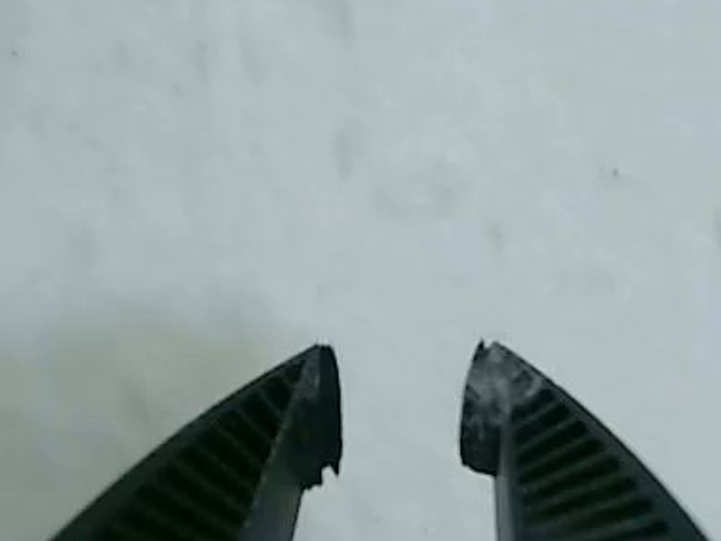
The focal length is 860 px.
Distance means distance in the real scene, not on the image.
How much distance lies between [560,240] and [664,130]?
0.043 meters

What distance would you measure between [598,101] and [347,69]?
63 mm

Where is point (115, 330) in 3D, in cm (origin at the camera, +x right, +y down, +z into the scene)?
(-4.6, 1.1, 16.3)

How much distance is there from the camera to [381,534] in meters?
0.171

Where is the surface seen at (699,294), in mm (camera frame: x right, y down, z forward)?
(83, 6, 206)

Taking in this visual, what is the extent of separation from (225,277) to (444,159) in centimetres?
5.7

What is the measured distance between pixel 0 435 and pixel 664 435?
14.0 cm

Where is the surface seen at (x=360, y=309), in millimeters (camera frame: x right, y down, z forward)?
(0, 8, 180)

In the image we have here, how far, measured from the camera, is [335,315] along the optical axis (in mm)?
178

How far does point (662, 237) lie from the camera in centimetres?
20.5

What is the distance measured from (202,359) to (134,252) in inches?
0.97

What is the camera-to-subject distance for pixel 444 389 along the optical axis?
0.599ft

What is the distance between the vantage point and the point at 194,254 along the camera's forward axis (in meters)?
0.172

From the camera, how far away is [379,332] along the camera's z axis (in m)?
0.181

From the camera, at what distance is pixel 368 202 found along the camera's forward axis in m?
0.187

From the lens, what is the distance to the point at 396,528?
0.172 meters

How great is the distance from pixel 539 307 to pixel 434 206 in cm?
3.3

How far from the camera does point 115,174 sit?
0.170 meters
